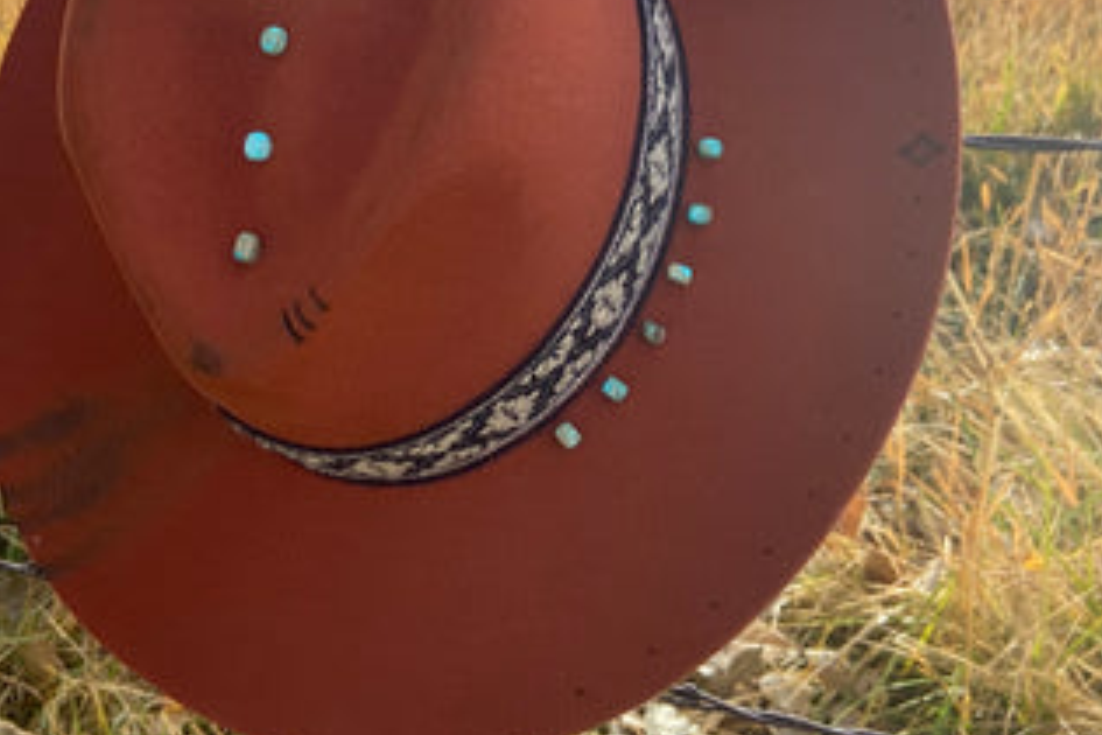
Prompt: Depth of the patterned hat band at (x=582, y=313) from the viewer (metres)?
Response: About 0.722 metres.

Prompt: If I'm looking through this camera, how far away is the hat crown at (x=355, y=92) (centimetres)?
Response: About 68.3 centimetres.

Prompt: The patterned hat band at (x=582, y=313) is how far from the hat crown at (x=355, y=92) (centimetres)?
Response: About 10.8 centimetres.

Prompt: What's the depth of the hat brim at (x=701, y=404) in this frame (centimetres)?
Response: About 74.2 centimetres.

